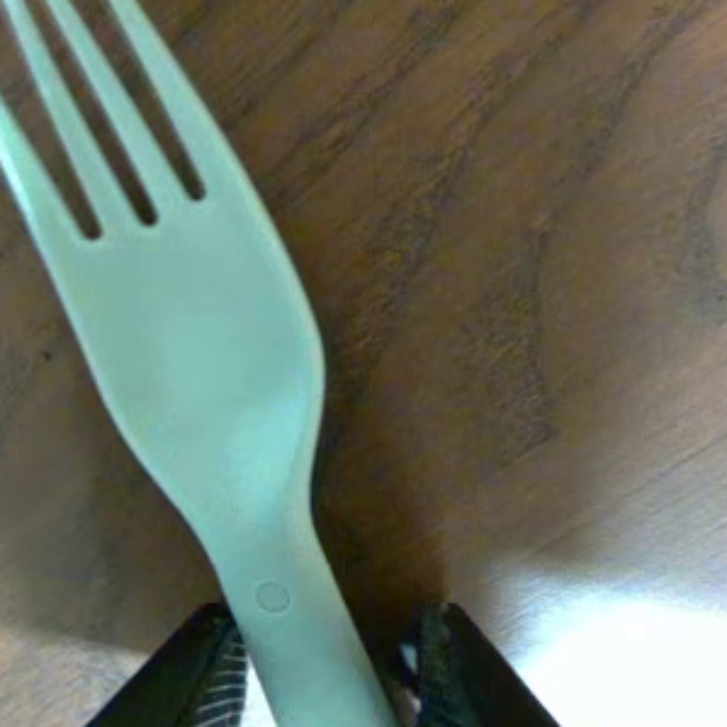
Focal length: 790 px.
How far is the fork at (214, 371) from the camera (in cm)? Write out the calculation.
Actual size ≈ 2.5 cm
Endpoints: (113, 417), (315, 326)
Apparent size = √((315 − 113)² + (417 − 326)²) = 222 px
Distance = focal length × actual size ÷ apparent size = 790 × 2.5 ÷ 222 = 8.9 cm
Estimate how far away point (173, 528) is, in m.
0.097
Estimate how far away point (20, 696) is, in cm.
10.5
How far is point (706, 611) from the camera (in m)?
0.094
